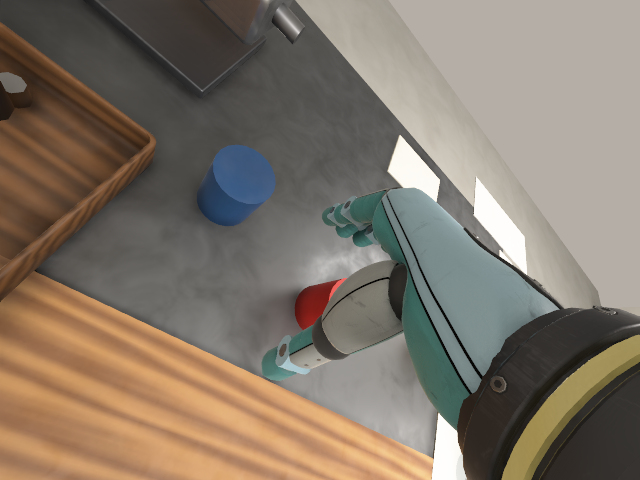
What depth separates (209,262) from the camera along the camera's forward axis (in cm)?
36.1

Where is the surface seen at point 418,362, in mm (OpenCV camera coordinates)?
(30, 37, 80)

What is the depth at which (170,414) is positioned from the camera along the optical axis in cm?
28.9

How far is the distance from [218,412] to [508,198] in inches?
165.67

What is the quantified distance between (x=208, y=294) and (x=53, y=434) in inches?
7.02

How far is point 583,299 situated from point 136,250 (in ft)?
20.443

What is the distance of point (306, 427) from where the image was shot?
37.3cm

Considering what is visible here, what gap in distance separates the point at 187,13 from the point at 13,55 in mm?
246

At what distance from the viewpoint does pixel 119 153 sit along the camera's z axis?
327mm

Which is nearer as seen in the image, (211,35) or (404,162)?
(211,35)

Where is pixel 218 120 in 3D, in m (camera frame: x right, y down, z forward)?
(-0.165, -0.194, 0.427)

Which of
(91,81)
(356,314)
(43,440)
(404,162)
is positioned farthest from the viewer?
(404,162)

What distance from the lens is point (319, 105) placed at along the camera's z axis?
1.914 ft

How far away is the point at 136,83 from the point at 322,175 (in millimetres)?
321

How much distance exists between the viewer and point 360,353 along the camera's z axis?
0.470 m

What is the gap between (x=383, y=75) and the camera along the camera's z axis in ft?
7.805

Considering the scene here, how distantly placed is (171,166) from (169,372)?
0.264 meters

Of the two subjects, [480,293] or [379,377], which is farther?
[379,377]

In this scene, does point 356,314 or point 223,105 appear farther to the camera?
point 223,105

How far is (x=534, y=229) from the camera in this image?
3.818m

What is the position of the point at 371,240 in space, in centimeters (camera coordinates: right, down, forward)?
(4.3, 0.0, 22.1)

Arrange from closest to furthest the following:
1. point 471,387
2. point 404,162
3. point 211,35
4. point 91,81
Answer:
point 471,387 < point 91,81 < point 211,35 < point 404,162

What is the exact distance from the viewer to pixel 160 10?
39.6 cm
